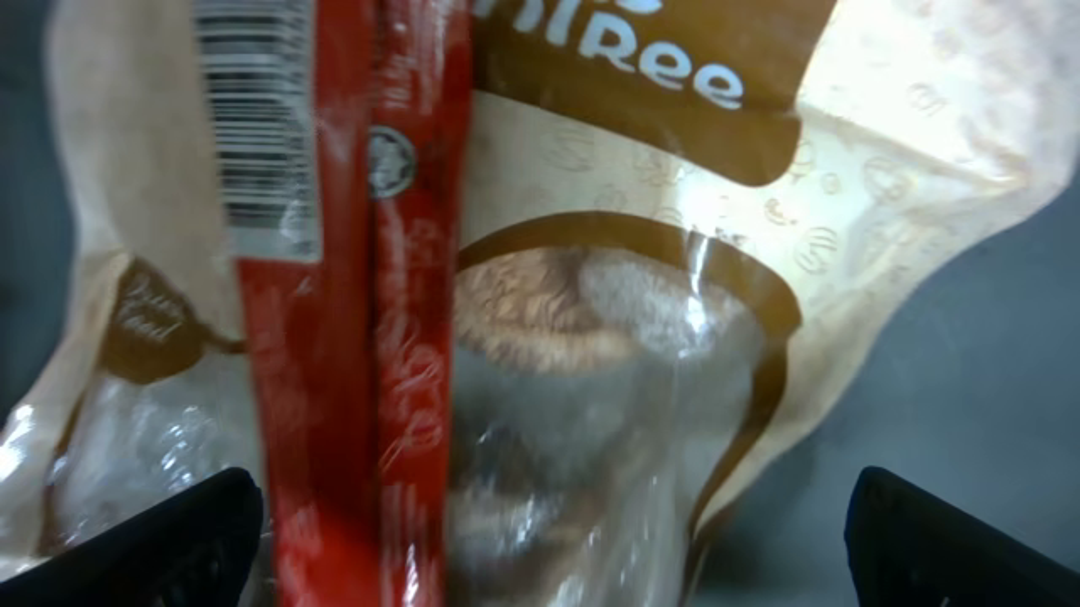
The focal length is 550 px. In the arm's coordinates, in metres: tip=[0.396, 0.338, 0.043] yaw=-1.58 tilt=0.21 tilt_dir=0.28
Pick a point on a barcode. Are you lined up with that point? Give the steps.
Barcode: at (253, 32)
Where the gripper would land: (536, 499)
Error right in the picture: about -0.031 m
Error up in the picture: about 0.070 m
Picture right, in the arm's axes = (cos(yaw), sin(yaw)) = (cos(-1.58), sin(-1.58)) = (-0.009, -1.000)
Picture up, in the arm's axes = (-sin(yaw), cos(yaw)) = (1.000, -0.009)
Move = error right * picture right + error up * picture up = -0.031 * (-0.009, -1.000) + 0.070 * (1.000, -0.009) = (0.070, 0.030) m
New position = tip + move = (0.396, 0.338) + (0.070, 0.030) = (0.466, 0.368) m
Length of the move = sqrt(0.070^2 + 0.030^2) = 0.076 m
Lined up (within 0.02 m)? 0.076 >= 0.02, so no
